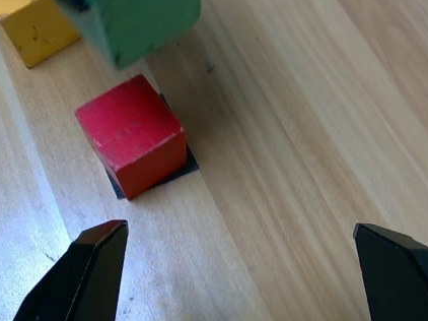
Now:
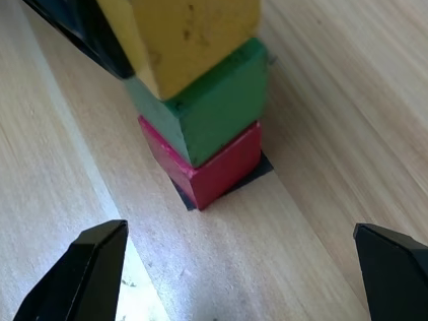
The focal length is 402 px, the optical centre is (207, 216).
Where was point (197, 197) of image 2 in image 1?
[127, 188]
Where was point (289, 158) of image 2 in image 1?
[214, 160]
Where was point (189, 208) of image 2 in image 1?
[119, 197]
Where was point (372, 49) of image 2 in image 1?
[300, 69]
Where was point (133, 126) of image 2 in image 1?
[75, 115]
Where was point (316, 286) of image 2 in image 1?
[223, 276]
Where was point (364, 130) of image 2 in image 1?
[283, 141]
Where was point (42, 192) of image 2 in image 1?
out of view
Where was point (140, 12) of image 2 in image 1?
moved
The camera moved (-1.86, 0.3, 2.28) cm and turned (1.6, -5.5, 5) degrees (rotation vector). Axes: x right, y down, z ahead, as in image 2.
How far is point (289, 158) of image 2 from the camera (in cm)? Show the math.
In image 1: (214, 160)
Lens distortion: small
With the camera's turn undone = (214, 160) rotated by (-1.6, 5.5, -5) degrees = (248, 169)
Shift in x = 248 − 289 = -41 px
Pixels from centre = 248 − 207 = 41 px
Depth = (focal length × move right − pixels from centre × move ahead) ÷ shift = (402 × (-1.86) − 41 × 2.28) ÷ (-41) = (-747.72 − 93.48) ÷ (-41) = -841.2 ÷ (-41) = 20.5 cm
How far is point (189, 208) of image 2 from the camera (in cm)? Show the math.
In image 1: (119, 197)
Lens distortion: small
With the camera's turn undone = (119, 197) rotated by (-1.6, 5.5, -5) degrees = (158, 214)
Shift in x = 158 − 189 = -31 px
Pixels from centre = 158 − 207 = -49 px
Depth = (focal length × move right − pixels from centre × move ahead) ÷ shift = (402 × (-1.86) − (-49) × 2.28) ÷ (-31) = (-747.72 − (-111.72)) ÷ (-31) = -636 ÷ (-31) = 20.5 cm
